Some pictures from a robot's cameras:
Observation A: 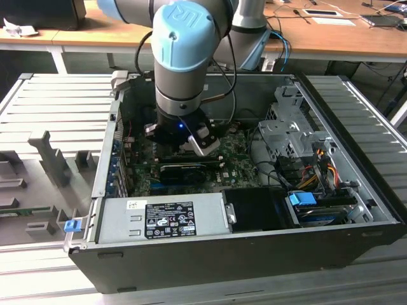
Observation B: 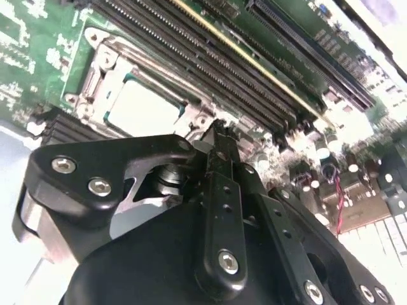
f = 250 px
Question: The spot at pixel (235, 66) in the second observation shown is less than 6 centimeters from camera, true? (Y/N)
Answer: N

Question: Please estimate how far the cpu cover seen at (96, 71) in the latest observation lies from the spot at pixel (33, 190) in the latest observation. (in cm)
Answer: 10.7 centimeters

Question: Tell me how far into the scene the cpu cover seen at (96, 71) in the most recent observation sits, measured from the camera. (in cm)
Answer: 15.3 centimeters

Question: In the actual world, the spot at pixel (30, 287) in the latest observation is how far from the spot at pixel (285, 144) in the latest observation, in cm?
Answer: 18.9 centimeters

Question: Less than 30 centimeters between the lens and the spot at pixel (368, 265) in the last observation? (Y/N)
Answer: Y

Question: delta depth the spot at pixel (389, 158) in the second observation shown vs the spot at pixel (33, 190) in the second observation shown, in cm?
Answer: 10.3 centimeters

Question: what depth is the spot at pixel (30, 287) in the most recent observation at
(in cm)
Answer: 16.3 centimeters

